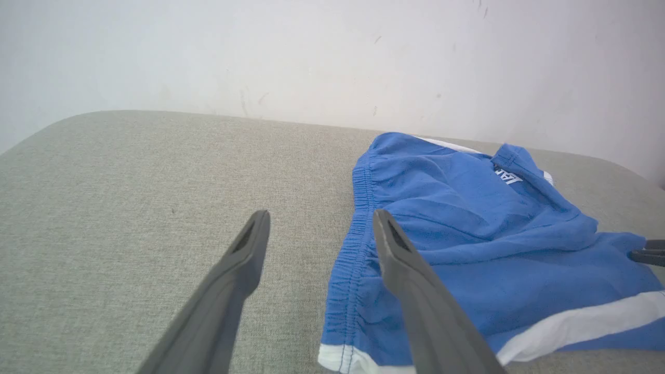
Comparing the garment @ (467,228) and point (52,48), the smaller distance from the camera belongs to the garment @ (467,228).
Comparing how far point (257,234) and point (563,155) are from the camera, the nearer is point (257,234).
Between point (396,20) and point (87,219), the greater distance from the camera belongs to point (396,20).
Between point (126,295) and point (333,80), the greater distance from the camera belongs to point (333,80).
Measured in 3D, the distance from point (396,20) to the garment @ (467,228) is 15.6 inches.
Between point (333,80) and point (126,295), the distance is 17.6 inches.
